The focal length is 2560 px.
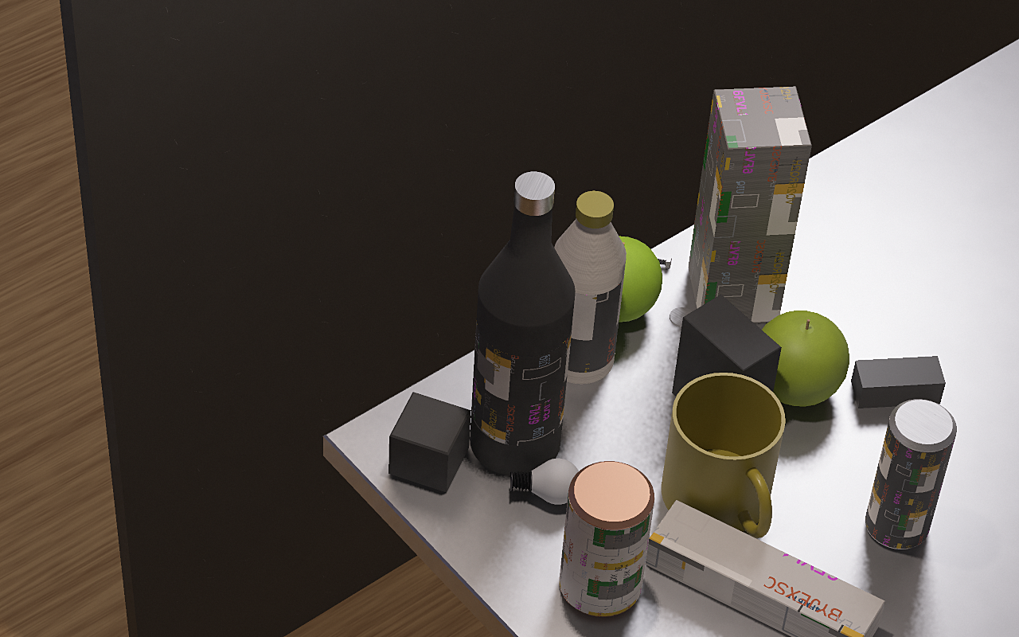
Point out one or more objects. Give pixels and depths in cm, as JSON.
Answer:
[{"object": "mug", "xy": [724, 430], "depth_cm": 211.7}, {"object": "can", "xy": [606, 538], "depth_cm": 194.1}]

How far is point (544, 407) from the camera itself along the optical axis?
2055mm

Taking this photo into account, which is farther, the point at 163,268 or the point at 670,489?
the point at 163,268

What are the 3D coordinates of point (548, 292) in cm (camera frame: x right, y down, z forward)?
(3.0, -2.0, 196.7)

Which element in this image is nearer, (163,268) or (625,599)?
(625,599)

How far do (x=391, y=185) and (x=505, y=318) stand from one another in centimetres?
62.5

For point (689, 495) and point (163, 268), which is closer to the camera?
point (689, 495)

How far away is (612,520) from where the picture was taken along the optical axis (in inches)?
76.07

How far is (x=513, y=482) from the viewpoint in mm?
2078

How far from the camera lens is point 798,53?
2.938 metres

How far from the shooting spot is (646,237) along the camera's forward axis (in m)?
2.971

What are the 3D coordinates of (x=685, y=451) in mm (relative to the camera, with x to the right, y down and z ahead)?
(139, 106, 2027)

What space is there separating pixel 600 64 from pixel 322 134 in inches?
14.69

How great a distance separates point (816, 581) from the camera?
2.010 metres

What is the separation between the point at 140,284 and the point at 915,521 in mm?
787

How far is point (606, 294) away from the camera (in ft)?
6.901

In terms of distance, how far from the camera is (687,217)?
9.859 ft

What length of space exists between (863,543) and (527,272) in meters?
0.373
